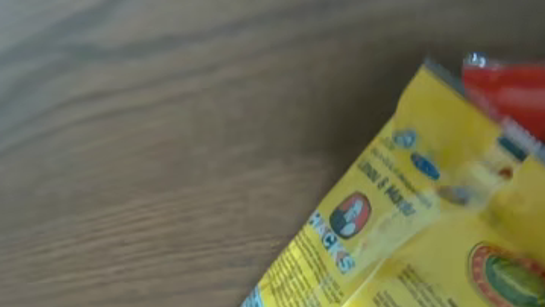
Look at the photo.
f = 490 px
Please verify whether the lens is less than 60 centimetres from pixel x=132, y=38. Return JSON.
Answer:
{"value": true}
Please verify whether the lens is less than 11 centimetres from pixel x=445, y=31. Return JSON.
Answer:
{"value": false}
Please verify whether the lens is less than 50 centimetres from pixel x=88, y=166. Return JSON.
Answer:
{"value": true}
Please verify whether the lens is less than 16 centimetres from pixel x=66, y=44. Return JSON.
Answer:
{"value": false}
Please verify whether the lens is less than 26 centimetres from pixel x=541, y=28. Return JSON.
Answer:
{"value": true}
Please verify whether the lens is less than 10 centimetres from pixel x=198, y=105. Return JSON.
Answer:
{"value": false}
